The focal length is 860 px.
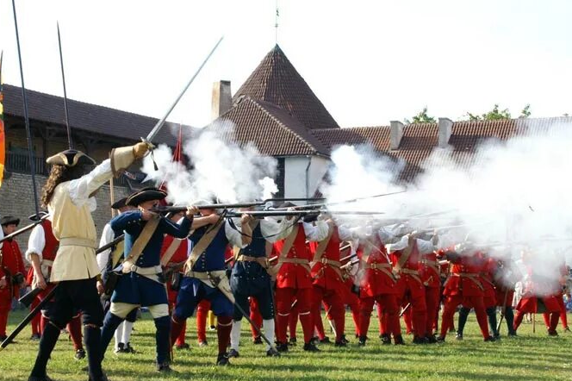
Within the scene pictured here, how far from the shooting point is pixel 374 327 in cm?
1746

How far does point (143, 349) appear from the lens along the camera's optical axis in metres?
11.8

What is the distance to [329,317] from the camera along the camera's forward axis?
13.2 metres

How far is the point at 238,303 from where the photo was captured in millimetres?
11430

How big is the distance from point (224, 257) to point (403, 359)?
8.48 feet

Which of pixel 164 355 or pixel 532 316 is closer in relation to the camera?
pixel 164 355

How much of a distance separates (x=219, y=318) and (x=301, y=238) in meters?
2.63

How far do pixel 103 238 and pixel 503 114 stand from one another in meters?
61.3

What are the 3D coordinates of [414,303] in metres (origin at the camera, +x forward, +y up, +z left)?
(13.80, -1.81, -2.06)

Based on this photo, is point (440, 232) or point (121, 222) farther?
point (440, 232)

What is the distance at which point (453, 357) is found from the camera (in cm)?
1113

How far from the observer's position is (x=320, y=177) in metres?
40.5

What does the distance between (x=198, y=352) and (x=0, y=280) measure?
3575mm

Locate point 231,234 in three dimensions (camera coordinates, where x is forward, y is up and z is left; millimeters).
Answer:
(10530, -529, 665)

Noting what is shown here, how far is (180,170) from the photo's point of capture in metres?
14.8

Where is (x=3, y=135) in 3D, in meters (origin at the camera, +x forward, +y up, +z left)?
(18.34, 1.16, 5.99)

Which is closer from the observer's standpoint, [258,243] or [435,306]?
[258,243]

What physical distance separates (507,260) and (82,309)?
32.5 feet

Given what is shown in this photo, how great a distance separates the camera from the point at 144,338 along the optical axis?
1381 centimetres

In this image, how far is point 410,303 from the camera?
14.1 meters

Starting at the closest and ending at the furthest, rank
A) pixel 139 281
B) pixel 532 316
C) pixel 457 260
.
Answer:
pixel 139 281
pixel 457 260
pixel 532 316

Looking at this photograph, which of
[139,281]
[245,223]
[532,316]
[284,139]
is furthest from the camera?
[284,139]

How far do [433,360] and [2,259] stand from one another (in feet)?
22.4
